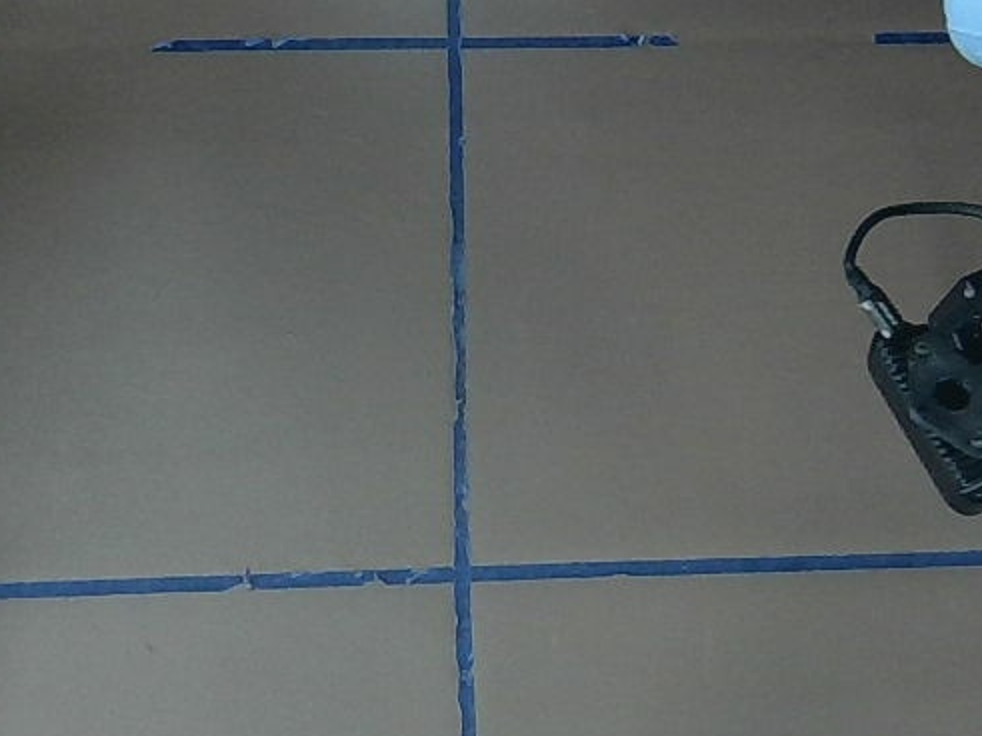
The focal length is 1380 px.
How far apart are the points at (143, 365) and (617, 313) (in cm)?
30.8
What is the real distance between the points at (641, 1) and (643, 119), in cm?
10.7
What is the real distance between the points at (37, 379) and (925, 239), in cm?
59.6
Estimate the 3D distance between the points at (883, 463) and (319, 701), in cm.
38.0
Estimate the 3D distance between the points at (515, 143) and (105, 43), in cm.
30.3
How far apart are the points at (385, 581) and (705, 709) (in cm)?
20.4
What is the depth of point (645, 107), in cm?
97.9
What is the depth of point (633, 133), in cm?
97.3
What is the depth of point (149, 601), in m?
0.82
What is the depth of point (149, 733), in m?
0.79
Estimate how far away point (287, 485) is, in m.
0.85
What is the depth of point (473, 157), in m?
0.96
